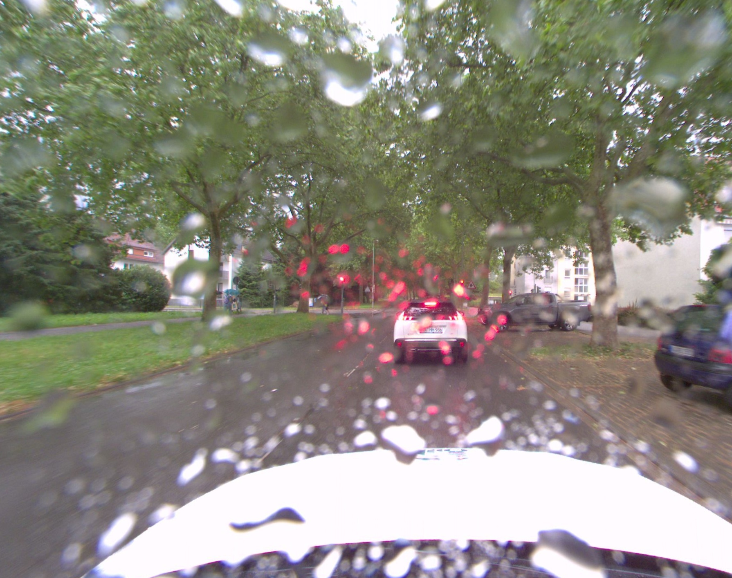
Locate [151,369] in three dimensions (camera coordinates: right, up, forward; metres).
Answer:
(-4.23, -1.63, 8.84)

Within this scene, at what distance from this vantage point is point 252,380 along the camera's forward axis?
7.85m

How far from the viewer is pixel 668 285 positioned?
81.5 feet

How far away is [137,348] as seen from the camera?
37.8 feet

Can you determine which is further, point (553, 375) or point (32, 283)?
point (32, 283)

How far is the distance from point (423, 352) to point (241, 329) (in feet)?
33.7

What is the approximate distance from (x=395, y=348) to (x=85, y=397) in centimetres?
545

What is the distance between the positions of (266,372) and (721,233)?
2801 cm

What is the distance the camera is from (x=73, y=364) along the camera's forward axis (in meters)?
8.79

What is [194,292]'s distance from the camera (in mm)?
58274

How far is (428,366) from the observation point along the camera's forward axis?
8.85 meters

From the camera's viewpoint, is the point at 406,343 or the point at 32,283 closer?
the point at 406,343

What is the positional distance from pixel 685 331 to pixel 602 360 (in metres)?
3.65

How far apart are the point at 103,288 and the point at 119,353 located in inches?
1040

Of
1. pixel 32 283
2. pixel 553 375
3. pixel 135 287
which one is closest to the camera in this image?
pixel 553 375

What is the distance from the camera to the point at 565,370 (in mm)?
7708

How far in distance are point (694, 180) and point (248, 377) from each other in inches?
337

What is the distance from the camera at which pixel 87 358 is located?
9.56 metres

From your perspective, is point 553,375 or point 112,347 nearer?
point 553,375

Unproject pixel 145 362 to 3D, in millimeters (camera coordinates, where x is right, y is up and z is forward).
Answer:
(-4493, -1528, 9162)

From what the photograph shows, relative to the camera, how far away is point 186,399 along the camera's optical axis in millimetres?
6581

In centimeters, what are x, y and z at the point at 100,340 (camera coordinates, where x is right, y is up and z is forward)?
(-739, -147, 1274)

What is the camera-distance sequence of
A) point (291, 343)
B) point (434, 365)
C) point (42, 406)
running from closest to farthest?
1. point (42, 406)
2. point (434, 365)
3. point (291, 343)
